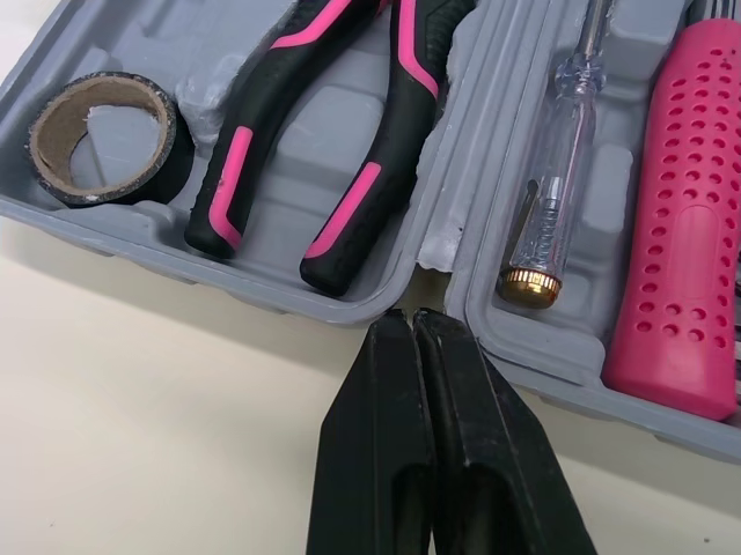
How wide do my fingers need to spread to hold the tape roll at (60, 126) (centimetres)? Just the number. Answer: 4.1
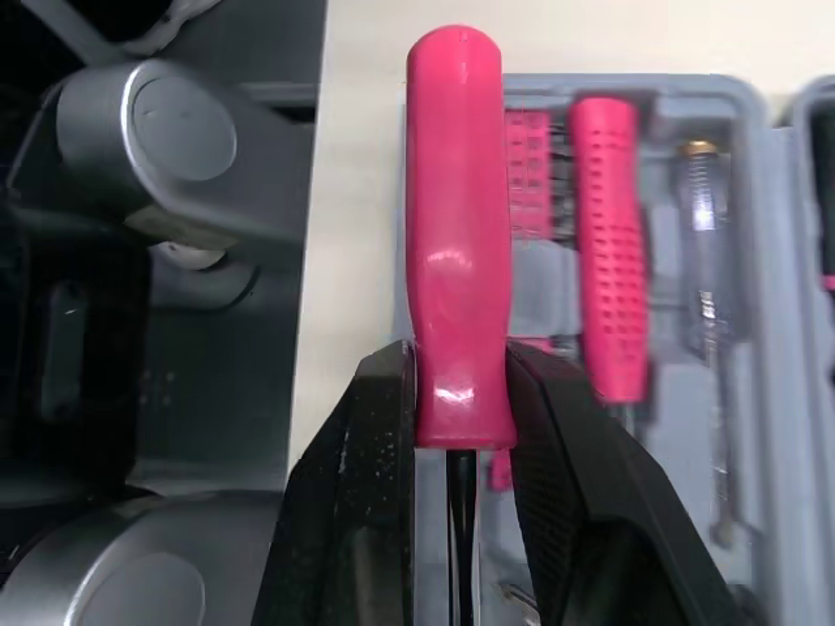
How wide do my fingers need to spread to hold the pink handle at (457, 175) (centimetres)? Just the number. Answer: 2.0
